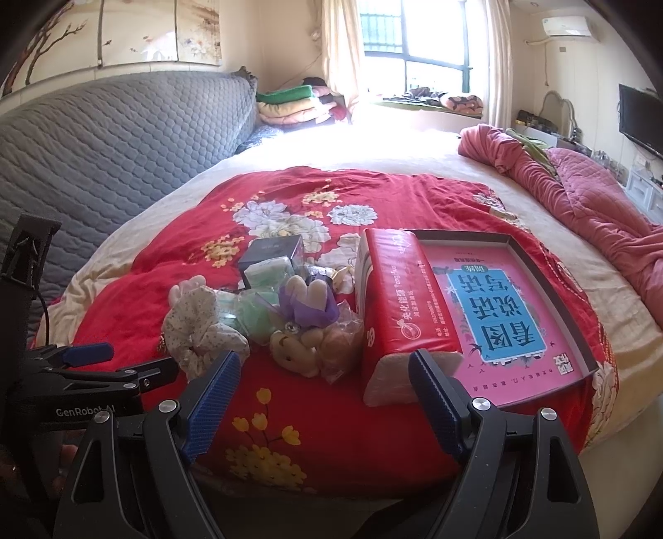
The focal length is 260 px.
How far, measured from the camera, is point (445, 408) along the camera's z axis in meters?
0.075

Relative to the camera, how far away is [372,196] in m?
0.601

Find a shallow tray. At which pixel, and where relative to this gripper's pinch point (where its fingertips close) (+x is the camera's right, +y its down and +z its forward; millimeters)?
[511,271], offset (311, -58, 221)

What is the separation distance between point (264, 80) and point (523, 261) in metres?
2.890

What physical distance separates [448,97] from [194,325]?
10.811 feet

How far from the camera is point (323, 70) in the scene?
2.020m

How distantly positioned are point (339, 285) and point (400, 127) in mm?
2881

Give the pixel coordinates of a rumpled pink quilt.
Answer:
[580,195]

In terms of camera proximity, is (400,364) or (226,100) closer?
(400,364)

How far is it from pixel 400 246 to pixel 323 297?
0.108 meters

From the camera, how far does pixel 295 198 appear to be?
2.004 feet

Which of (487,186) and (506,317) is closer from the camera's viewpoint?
(506,317)

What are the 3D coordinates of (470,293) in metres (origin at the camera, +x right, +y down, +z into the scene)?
(0.203, 0.014, 0.321)

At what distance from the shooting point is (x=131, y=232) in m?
0.542

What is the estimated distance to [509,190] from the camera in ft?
2.229

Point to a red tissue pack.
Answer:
(394, 307)

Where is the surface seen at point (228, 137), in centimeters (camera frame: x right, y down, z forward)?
(-55.8, -83.0, 120.8)

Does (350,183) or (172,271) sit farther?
(350,183)

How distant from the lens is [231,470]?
0.685 ft

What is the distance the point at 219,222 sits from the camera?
538 mm
